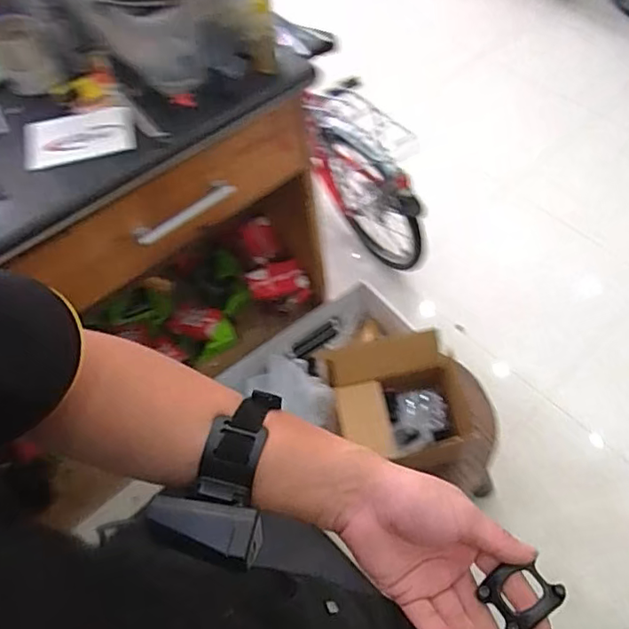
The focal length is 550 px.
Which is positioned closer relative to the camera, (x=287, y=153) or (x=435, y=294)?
(x=287, y=153)

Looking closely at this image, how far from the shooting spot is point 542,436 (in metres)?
1.46

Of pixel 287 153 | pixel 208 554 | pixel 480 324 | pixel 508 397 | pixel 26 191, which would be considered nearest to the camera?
pixel 208 554

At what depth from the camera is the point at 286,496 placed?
361 millimetres

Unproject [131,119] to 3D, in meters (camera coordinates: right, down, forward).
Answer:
(-0.284, -0.307, 0.904)

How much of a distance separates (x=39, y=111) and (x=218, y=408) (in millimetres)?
780

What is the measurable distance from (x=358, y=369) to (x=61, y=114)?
26.04 inches

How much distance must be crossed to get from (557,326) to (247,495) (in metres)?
1.53

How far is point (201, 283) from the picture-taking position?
1588 mm

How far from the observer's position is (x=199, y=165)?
976 mm

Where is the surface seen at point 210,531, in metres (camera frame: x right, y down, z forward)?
(-0.062, 0.132, 0.335)

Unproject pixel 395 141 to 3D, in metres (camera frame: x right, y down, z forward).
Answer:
(0.213, -0.449, 1.417)

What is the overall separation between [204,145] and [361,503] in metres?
0.70

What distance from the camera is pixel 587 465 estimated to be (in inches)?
54.31

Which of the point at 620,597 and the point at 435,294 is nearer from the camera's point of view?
the point at 620,597

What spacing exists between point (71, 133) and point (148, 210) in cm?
15.7

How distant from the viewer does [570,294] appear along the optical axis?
5.626ft

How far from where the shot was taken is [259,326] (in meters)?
1.56

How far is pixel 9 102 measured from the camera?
0.94 m

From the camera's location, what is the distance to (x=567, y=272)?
1780 mm

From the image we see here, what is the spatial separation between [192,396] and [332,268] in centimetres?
153.3

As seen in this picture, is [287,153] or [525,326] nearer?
[287,153]

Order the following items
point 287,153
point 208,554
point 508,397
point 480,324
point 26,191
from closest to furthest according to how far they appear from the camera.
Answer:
point 208,554, point 26,191, point 287,153, point 508,397, point 480,324
